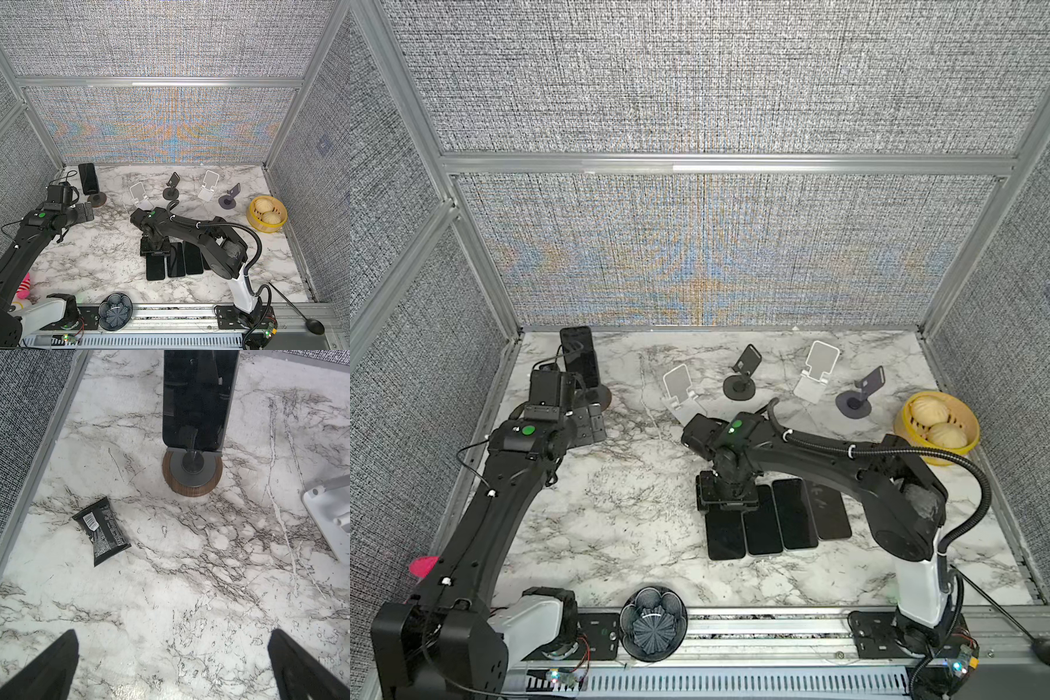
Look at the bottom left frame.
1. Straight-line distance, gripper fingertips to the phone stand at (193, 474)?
0.242 m.
